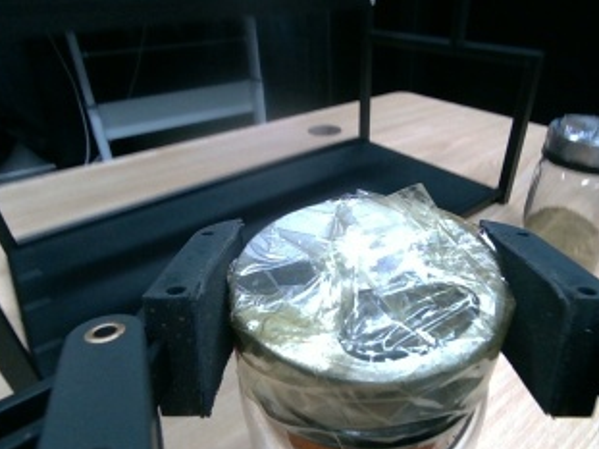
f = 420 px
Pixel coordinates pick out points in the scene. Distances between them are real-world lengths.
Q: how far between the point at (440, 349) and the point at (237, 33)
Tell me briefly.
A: Straight line: 164cm.
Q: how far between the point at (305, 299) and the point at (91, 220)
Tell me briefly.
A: Straight line: 28cm.
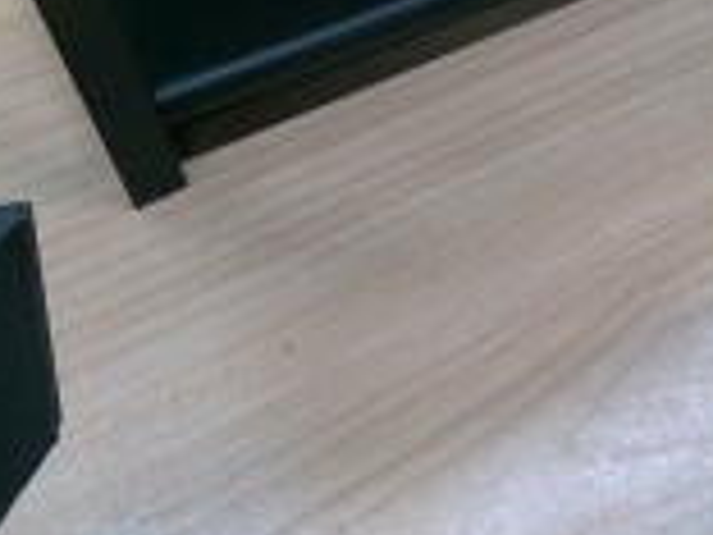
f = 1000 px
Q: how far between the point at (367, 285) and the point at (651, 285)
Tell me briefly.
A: Straight line: 6cm.
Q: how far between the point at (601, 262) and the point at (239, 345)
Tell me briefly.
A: Straight line: 8cm.
